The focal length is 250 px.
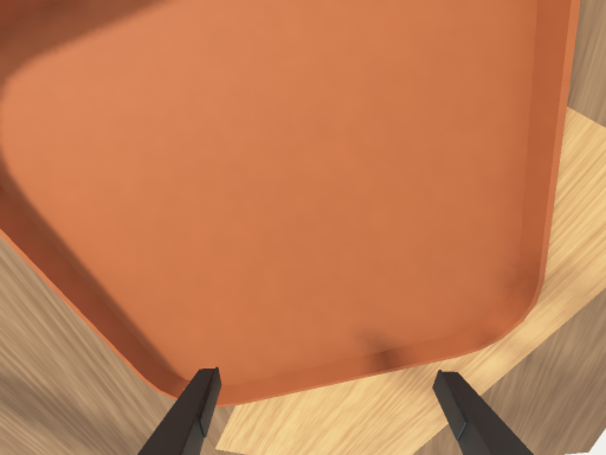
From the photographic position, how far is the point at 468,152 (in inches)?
5.48

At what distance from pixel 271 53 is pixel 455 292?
189 millimetres

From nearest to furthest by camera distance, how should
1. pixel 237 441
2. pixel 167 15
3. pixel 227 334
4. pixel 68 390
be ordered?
pixel 167 15 < pixel 227 334 < pixel 68 390 < pixel 237 441

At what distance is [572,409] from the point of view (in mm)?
260

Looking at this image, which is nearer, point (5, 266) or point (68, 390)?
point (5, 266)

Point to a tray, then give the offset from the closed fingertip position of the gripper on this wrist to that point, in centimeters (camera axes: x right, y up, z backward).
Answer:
(284, 178), offset (-2.0, 8.5, -4.7)

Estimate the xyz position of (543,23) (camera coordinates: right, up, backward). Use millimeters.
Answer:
(105, 89, -111)

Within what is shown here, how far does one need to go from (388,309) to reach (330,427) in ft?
0.553

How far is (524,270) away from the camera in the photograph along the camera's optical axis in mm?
170

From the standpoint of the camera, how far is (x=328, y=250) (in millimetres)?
166

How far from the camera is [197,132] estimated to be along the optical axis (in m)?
0.132

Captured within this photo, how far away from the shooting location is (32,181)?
5.58 inches

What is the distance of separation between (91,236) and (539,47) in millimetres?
258

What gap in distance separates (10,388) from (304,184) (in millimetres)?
322

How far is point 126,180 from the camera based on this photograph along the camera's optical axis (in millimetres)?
143

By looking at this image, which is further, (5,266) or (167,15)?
(5,266)

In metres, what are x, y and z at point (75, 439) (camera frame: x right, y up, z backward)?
(-0.239, -0.221, -0.267)

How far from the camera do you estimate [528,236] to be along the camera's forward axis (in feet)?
0.516
